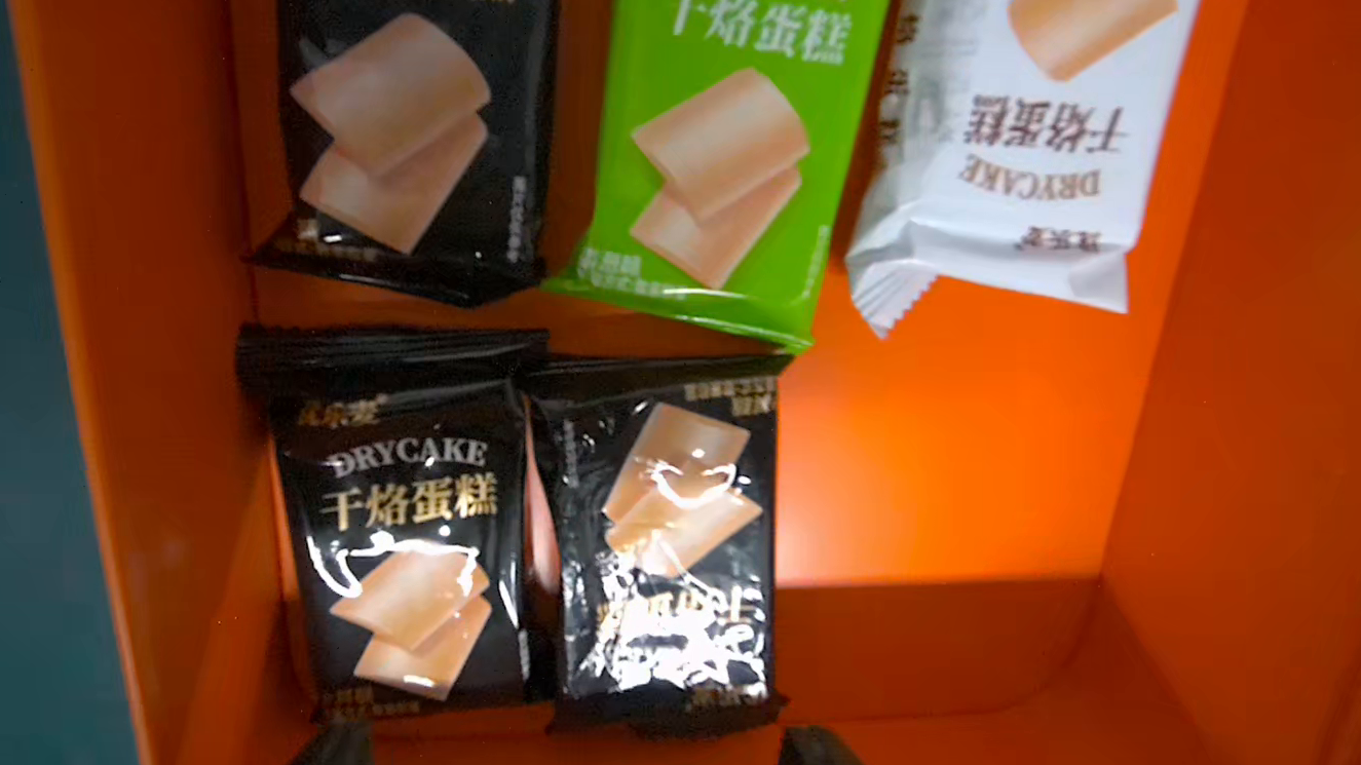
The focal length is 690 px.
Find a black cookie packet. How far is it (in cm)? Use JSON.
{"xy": [393, 407], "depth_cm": 12.0}
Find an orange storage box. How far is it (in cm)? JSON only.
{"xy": [1139, 535], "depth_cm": 14.6}
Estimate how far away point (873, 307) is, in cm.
12.5
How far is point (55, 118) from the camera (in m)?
0.071
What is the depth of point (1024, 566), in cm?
15.4
